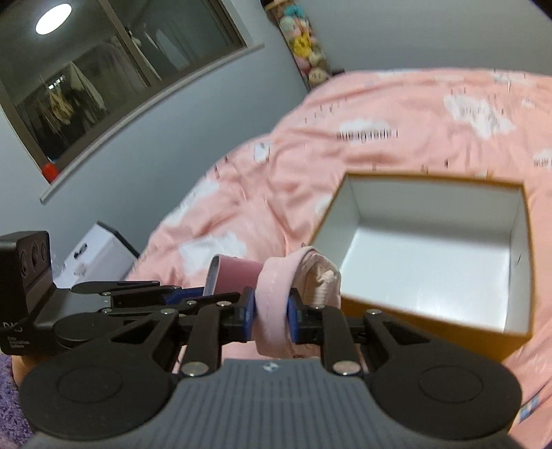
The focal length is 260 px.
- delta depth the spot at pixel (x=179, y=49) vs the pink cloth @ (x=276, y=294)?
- around 1199 mm
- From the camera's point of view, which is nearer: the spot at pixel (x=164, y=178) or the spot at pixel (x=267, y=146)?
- the spot at pixel (x=267, y=146)
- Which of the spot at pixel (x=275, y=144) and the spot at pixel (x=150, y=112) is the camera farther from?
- the spot at pixel (x=150, y=112)
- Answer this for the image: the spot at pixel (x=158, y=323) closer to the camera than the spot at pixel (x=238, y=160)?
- yep
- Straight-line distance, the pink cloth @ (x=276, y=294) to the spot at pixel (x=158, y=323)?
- around 59 mm
